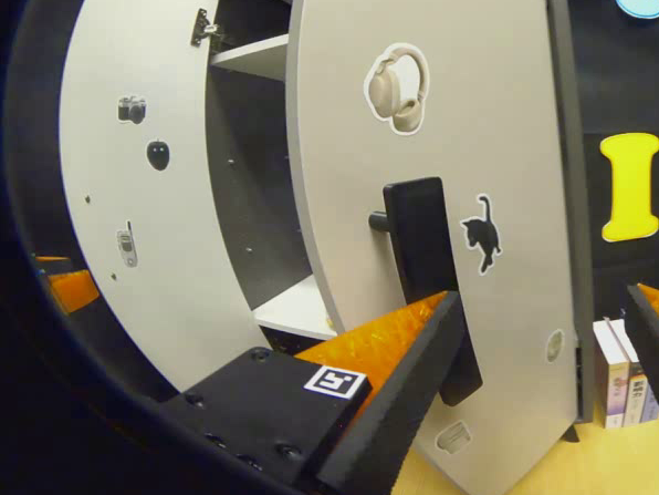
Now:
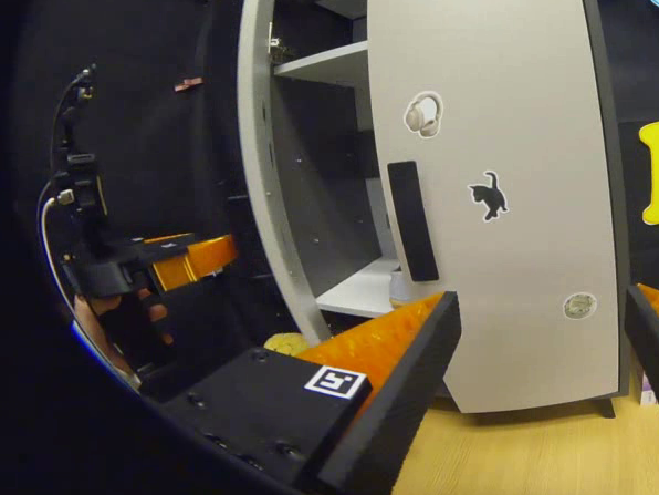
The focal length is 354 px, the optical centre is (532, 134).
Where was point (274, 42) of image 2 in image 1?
[213, 29]
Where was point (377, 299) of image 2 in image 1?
[314, 317]
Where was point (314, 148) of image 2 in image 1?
[249, 149]
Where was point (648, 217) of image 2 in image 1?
[608, 234]
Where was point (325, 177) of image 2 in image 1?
[260, 181]
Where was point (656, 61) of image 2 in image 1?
[620, 70]
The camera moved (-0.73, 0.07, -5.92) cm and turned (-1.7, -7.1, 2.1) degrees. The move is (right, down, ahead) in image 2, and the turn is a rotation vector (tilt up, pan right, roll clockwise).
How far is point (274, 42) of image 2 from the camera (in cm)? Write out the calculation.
In image 1: (213, 29)
Lens distortion: too large to triangulate
Depth by eye ≈ 43.7 cm
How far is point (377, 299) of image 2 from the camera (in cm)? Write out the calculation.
In image 1: (314, 317)
Lens distortion: too large to triangulate
Depth by eye ≈ 50.0 cm
